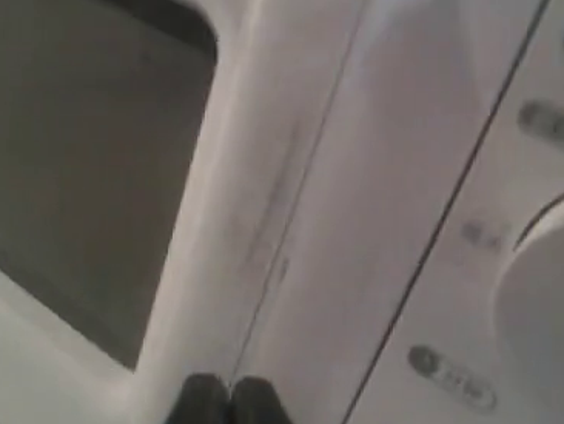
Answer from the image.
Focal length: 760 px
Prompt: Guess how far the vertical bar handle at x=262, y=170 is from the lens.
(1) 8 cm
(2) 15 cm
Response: 2

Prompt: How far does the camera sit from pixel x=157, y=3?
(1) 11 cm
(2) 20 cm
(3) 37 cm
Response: 2

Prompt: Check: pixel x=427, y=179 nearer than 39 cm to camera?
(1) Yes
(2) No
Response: 1

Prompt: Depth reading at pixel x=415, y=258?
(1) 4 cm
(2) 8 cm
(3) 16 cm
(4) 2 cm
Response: 3

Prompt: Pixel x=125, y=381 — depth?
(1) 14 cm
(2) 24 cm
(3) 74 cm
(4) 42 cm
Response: 2

